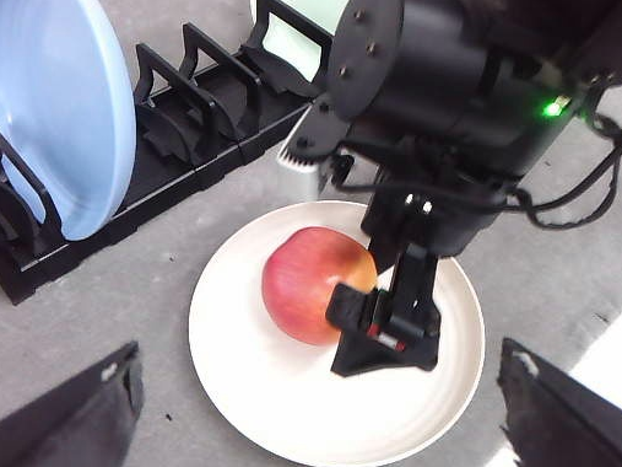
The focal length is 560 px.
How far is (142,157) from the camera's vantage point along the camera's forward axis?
1.623 feet

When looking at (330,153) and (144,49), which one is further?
(144,49)

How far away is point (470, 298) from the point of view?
40.9 cm

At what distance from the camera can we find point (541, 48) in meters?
0.209

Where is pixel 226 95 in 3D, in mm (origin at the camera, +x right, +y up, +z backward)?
(-82, 134, -539)

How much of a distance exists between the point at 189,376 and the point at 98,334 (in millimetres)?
75

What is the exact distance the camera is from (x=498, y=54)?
0.212 m

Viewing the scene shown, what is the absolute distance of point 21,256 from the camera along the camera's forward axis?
413mm

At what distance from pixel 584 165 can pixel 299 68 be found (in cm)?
28.9

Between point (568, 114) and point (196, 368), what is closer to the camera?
point (568, 114)

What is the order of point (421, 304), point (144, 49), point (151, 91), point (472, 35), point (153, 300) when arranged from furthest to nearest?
point (151, 91)
point (144, 49)
point (153, 300)
point (421, 304)
point (472, 35)

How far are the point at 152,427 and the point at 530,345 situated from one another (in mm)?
271

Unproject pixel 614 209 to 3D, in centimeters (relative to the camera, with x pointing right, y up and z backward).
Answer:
(26.8, 2.1, -49.0)

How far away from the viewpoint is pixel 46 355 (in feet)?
1.288

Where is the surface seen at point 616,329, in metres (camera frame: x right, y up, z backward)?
(0.230, -0.073, -0.419)

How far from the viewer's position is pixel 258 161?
510 mm

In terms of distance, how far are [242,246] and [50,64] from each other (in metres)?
0.199

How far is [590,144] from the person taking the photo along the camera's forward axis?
53.9 centimetres

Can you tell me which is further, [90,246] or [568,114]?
[90,246]

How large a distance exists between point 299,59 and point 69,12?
235mm

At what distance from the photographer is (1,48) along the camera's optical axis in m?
0.441

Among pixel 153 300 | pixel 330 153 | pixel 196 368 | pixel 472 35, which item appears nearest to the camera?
pixel 472 35

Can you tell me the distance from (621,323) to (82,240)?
41.3 cm
